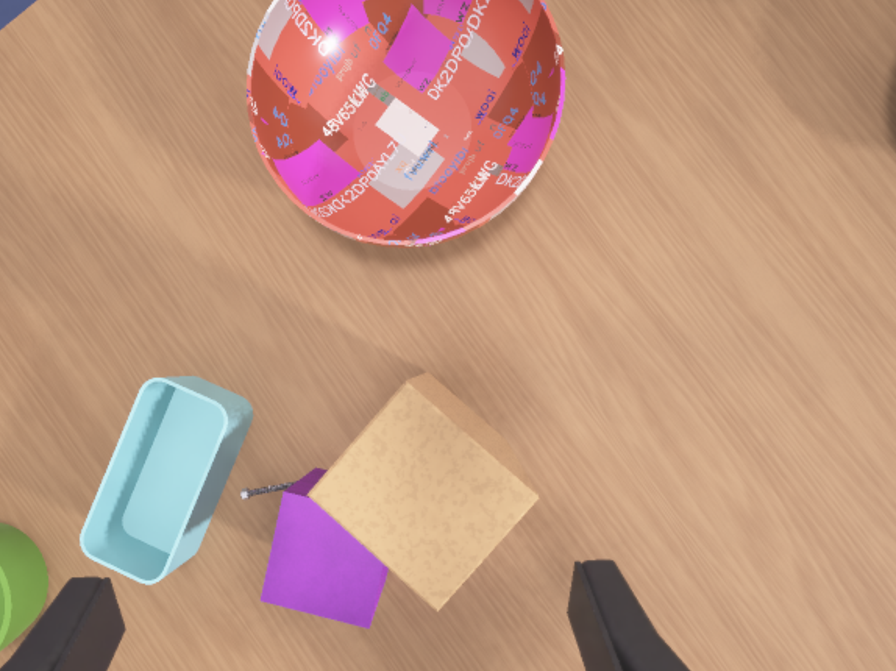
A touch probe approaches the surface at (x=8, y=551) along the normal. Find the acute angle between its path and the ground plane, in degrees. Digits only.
5

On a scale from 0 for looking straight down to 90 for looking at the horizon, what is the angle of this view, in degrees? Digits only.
3

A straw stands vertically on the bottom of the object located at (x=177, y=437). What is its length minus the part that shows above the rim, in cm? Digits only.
2.9

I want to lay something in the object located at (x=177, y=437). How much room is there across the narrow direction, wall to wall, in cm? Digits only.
3.7

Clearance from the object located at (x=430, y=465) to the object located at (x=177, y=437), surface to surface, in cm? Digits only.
5.5

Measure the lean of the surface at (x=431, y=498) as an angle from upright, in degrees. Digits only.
90

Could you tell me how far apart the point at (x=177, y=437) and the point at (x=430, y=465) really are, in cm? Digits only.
16.5

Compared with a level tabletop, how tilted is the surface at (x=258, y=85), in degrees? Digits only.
83

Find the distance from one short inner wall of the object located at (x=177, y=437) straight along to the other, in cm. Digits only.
7.9

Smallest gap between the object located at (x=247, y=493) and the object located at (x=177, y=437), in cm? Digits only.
0.8

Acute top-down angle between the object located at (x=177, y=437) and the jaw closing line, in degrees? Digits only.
65

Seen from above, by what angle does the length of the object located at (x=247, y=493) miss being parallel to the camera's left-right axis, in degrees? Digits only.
12

